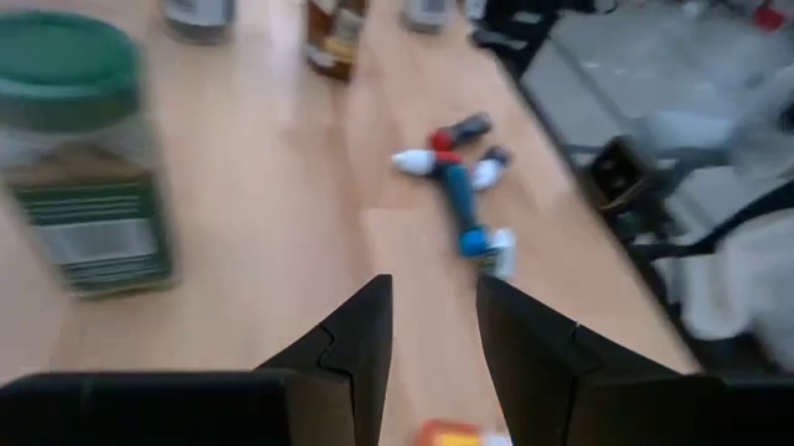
Laterally, the green-lidded spice jar located at 78,149 lies away from the gripper tips by 11 centimeters to the left.
Measured in the wrist cam image, the green-lidded spice jar located at 78,149's vertical distance from the end effector's aim line is 4 centimeters up.
Ignoring sideways offset, the green-lidded spice jar located at 78,149 is ahead of the fingertips along the gripper's pointing direction by 2 centimeters.
